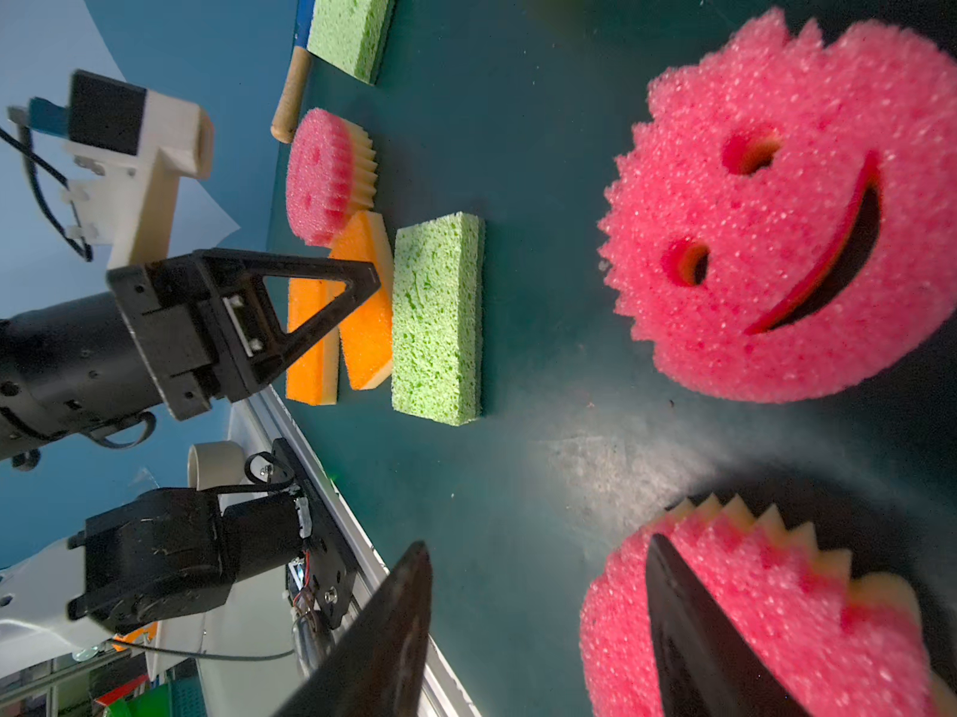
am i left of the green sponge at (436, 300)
no
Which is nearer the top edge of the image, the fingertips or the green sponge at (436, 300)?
the green sponge at (436, 300)
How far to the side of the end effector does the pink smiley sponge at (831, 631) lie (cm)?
7.9 cm right
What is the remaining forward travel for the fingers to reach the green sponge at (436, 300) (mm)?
166 mm
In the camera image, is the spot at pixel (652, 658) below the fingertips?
yes
